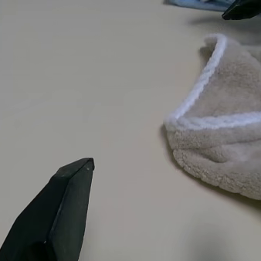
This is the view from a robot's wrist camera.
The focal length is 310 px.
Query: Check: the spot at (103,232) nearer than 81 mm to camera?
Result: no
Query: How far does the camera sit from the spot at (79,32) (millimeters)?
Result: 417 mm
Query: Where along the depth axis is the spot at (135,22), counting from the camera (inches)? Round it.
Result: 17 in
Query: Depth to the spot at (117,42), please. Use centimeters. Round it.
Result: 39 cm
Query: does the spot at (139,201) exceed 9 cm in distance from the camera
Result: yes
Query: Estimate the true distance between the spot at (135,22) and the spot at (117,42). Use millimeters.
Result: 72 mm
